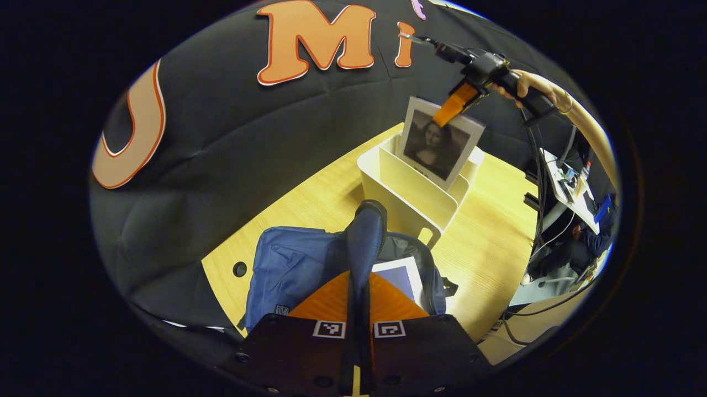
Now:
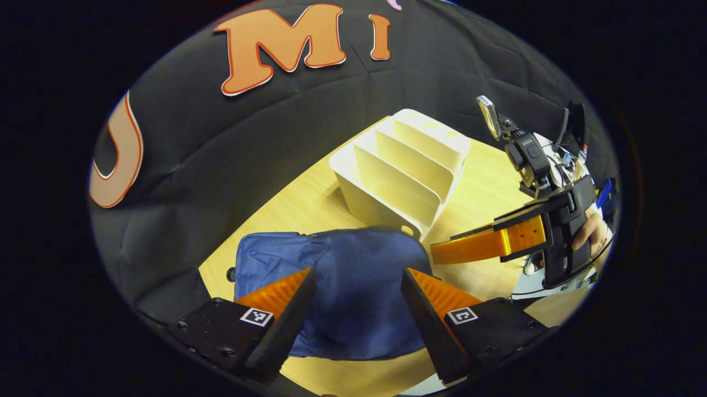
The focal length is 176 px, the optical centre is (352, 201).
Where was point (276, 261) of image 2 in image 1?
[300, 256]
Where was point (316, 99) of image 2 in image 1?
[342, 100]
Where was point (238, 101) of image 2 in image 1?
[271, 92]
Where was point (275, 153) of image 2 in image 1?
[297, 149]
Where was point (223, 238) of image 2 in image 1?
[232, 231]
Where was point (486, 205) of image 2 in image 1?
[495, 215]
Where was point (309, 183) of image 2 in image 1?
[326, 182]
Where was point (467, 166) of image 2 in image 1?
[478, 177]
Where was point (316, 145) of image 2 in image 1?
[336, 145]
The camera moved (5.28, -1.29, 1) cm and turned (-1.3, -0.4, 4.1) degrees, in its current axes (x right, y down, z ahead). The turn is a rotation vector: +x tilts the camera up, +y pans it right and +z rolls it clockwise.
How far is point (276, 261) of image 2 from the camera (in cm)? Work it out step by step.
Same point in image 1: (300, 256)
Lens distortion: too large to triangulate
Depth ≈ 32.3 cm
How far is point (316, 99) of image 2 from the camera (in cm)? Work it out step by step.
Same point in image 1: (342, 100)
Lens distortion: too large to triangulate
Depth ≈ 42.5 cm
